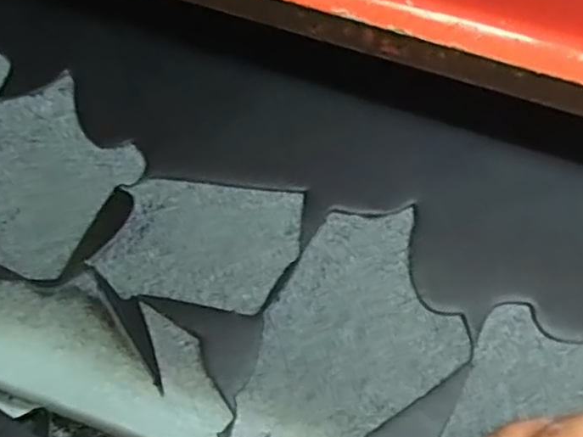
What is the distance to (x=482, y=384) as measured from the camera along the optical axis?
0.349 m

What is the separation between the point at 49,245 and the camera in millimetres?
370

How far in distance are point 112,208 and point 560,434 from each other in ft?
0.853

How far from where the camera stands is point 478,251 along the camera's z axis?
0.387 meters

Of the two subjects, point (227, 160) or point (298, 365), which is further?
point (227, 160)

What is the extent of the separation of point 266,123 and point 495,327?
181mm

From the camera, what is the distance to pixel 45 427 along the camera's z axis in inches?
13.81

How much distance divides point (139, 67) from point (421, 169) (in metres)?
0.191

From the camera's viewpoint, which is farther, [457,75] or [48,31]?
[48,31]

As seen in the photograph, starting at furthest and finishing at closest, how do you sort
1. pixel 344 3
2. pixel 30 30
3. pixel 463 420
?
1. pixel 30 30
2. pixel 344 3
3. pixel 463 420

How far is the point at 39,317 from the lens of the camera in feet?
1.137

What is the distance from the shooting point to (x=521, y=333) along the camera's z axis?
0.364 m

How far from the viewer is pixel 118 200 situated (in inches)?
15.15

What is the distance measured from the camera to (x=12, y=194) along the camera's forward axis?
38.3cm

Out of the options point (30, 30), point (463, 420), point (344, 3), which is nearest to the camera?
point (463, 420)

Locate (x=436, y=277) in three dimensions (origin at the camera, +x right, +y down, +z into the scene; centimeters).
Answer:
(8.1, 3.3, 37.7)

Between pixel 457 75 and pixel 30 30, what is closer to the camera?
pixel 457 75

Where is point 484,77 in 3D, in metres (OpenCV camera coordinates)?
(0.108, -0.079, 0.380)

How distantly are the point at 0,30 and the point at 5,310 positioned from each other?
20.0 cm

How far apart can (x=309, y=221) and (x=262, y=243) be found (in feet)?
0.101

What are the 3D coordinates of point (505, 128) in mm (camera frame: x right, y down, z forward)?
(133, -56, 423)

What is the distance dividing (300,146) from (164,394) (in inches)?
6.71

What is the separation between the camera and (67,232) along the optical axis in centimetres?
37.4
